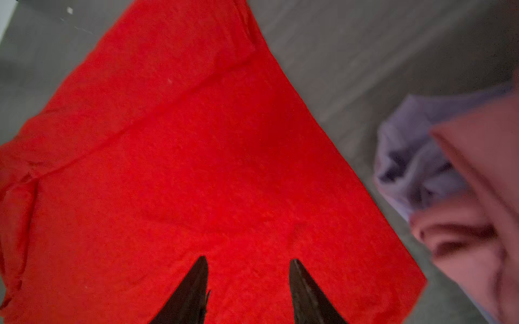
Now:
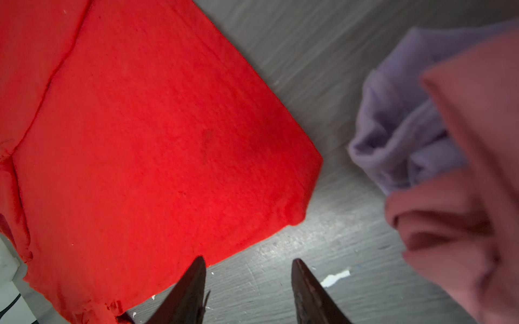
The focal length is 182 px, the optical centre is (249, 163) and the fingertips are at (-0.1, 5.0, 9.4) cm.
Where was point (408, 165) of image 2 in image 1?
[421, 191]
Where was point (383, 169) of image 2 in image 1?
[403, 194]
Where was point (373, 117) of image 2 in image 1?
[388, 155]
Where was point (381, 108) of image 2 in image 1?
[394, 149]
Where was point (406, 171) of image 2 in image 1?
[420, 196]
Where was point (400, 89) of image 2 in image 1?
[404, 135]
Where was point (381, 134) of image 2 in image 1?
[396, 168]
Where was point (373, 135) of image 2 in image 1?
[391, 168]
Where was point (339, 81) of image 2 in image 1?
[357, 128]
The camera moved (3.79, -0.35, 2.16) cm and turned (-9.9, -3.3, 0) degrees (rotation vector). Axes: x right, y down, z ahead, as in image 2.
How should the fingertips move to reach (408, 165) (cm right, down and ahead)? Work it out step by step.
In image 1: (421, 191)
Lens distortion: small
Without the rotation = (421, 191) rotated by (9.9, 3.3, 0) degrees = (440, 160)
Disparity in x = 440 − 408 = 32 px
Pixels from centre = 440 − 249 = 191 px
Depth = (focal length × move right − pixels from centre × move ahead) / disparity = (182 × 3.79 − 191 × 2.16) / 32 = (689.78 − 412.56) / 32 = 277.22 / 32 = 8.7 cm
Right of the camera = (x − centre x) × depth / focal length = (408 − 249) × 8.7 / 182 = 7.6 cm
Down from the camera = (y − centre y) × depth / focal length = (165 − 163) × 8.7 / 182 = 0.1 cm
Offset = (right, down, depth) − fingertips = (7.6, 0.1, 8.7) − (-0.1, 5.0, 9.4) = (7.7, -4.9, -0.7) cm
If I closed now, would that point be between the fingertips? no
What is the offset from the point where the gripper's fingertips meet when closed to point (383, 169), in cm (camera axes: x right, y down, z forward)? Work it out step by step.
In image 1: (403, 194)
Lens distortion: small
Without the rotation = (403, 194) rotated by (9.9, 3.3, 0) degrees = (419, 163)
Disparity in x = 419 − 383 = 36 px
Pixels from centre = 419 − 249 = 170 px
Depth = (focal length × move right − pixels from centre × move ahead) / disparity = (182 × 3.79 − 170 × 2.16) / 36 = (689.78 − 367.2) / 36 = 322.58 / 36 = 9.0 cm
Right of the camera = (x − centre x) × depth / focal length = (383 − 249) × 9.0 / 182 = 6.6 cm
Down from the camera = (y − centre y) × depth / focal length = (169 − 163) × 9.0 / 182 = 0.3 cm
Offset = (right, down, depth) − fingertips = (6.6, 0.3, 9.0) − (-0.1, 5.0, 9.4) = (6.7, -4.7, -0.4) cm
If I closed now, would that point be between the fingertips? no
